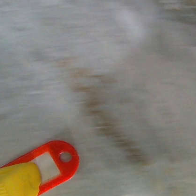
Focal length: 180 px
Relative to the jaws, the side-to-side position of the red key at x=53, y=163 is 3.9 cm left.
